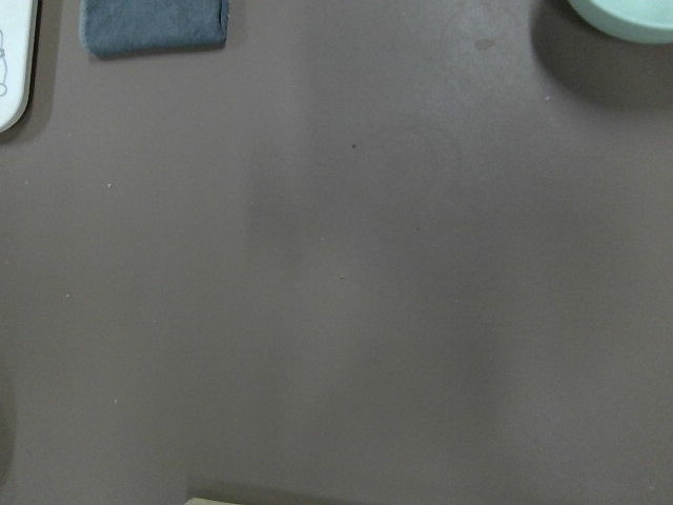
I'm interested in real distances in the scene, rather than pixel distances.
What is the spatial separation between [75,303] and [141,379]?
0.084 metres

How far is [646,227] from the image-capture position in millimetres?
301

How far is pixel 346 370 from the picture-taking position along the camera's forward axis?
33.5 cm

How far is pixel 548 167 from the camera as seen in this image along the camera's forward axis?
1.036 ft

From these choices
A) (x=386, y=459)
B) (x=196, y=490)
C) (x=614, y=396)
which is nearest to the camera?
(x=614, y=396)

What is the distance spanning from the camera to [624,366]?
0.975 ft

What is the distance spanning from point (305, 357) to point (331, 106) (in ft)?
0.591

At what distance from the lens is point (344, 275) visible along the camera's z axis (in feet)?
1.116

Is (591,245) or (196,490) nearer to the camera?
(591,245)

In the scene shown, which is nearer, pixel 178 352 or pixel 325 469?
pixel 325 469

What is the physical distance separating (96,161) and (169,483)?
0.256m

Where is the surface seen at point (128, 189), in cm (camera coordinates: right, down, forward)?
(-16.5, -4.8, 38.3)

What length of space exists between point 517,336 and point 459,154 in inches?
4.96

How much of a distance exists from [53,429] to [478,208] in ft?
1.199

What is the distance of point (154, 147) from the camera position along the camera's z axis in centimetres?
38.1

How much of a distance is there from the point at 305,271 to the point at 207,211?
90mm

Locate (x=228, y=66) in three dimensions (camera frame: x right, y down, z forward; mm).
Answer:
(-84, -141, 373)

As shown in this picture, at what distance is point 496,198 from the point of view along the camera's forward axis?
0.321 metres

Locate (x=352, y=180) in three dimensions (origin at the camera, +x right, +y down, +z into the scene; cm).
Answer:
(1.1, -5.0, 34.4)

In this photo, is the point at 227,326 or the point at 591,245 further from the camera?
the point at 227,326

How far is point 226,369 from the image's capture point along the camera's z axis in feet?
1.162

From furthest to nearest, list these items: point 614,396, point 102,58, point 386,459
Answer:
point 102,58, point 386,459, point 614,396

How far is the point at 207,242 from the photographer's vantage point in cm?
36.5
